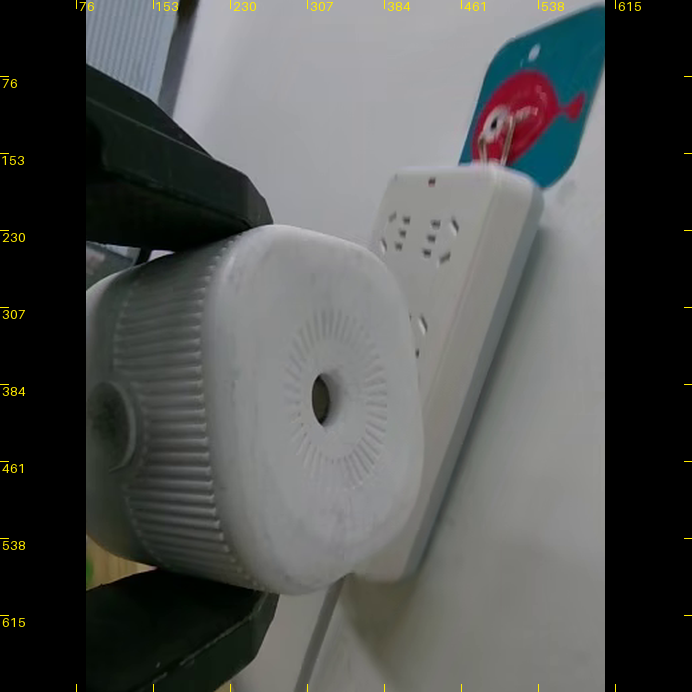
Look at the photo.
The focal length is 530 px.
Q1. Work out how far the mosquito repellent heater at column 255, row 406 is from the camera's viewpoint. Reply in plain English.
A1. Close to 2.7 in.

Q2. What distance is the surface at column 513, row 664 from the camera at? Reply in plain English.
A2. Around 7.3 in.

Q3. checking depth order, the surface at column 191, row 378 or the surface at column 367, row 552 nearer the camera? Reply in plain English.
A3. The surface at column 191, row 378 is closest.

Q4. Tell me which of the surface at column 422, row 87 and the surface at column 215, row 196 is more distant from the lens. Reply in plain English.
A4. I'd go with the surface at column 422, row 87.

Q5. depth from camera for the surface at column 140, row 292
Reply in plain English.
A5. The camera is 3.1 in from the surface at column 140, row 292.

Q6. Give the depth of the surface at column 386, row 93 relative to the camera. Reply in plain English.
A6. The surface at column 386, row 93 sits about 14.3 in away.

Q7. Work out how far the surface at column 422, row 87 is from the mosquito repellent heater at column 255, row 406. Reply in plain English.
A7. They're about 12.1 in apart.

